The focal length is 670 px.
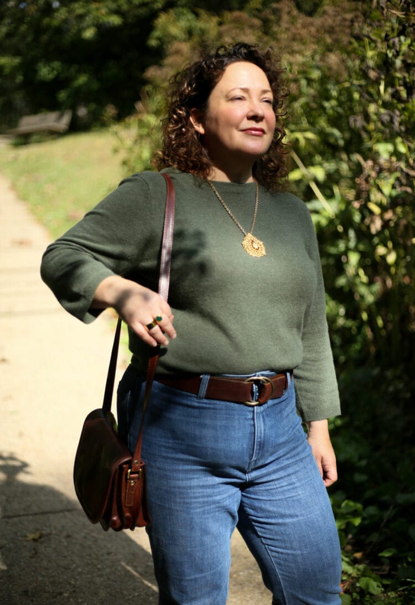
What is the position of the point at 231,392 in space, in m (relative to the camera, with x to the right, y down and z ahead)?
(0.06, 0.23, 1.71)

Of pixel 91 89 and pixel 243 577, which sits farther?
pixel 91 89

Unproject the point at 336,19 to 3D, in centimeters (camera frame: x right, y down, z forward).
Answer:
(80, -176, 418)

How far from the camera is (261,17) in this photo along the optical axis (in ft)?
20.9

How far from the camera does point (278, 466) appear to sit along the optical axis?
179 centimetres

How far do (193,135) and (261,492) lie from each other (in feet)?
3.31

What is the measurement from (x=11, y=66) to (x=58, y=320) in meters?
20.8

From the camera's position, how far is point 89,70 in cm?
2362

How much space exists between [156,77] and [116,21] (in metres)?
14.6

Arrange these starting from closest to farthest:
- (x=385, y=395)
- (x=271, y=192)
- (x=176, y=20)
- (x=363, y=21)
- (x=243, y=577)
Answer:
(x=271, y=192) → (x=243, y=577) → (x=363, y=21) → (x=385, y=395) → (x=176, y=20)

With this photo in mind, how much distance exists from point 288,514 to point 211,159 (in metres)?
0.99

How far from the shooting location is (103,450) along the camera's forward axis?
5.79ft

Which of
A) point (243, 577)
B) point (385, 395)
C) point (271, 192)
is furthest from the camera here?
point (385, 395)

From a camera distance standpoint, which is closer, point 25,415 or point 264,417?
point 264,417

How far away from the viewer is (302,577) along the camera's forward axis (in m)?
1.78

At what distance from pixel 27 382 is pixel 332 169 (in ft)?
8.84

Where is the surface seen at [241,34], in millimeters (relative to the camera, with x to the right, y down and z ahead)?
(288, -2263, 5680)

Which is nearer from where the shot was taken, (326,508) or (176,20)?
(326,508)

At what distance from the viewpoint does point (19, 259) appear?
8211 mm

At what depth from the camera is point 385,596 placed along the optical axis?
279 centimetres

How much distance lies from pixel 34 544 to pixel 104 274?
1973 millimetres

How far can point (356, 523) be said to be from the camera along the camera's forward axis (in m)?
3.06

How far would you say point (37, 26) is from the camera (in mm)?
22875
